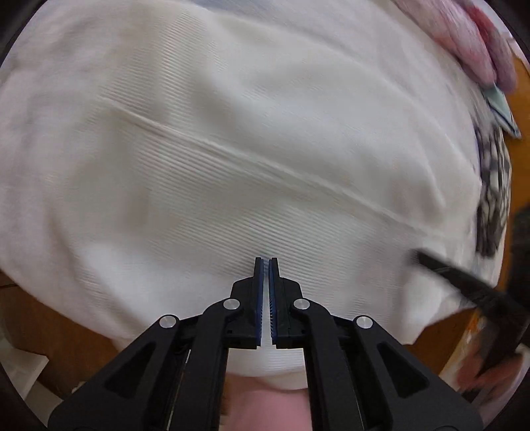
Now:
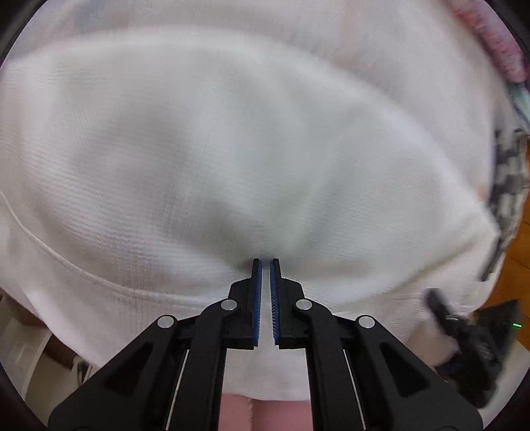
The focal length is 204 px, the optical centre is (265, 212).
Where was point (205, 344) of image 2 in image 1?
on the gripper
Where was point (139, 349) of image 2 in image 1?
on the gripper
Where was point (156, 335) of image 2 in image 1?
on the gripper
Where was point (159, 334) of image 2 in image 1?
on the gripper
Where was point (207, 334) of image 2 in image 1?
on the gripper
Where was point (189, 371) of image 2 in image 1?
on the gripper
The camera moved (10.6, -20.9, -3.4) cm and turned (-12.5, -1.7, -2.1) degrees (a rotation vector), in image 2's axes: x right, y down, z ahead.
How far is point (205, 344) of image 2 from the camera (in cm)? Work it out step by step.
Same point in image 1: it moves with the camera, so can't triangulate
Estimated depth ≈ 5.5 cm
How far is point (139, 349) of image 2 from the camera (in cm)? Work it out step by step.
Same point in image 1: it moves with the camera, so can't triangulate
Estimated depth ≈ 4.9 cm
